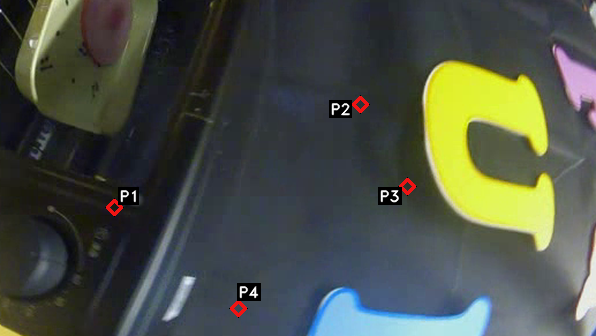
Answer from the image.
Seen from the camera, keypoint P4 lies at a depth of 392 mm.
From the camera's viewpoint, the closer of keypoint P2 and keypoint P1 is keypoint P1.
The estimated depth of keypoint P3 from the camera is 479 mm.
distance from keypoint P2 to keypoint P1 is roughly 440 mm
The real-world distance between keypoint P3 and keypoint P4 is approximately 263 mm.
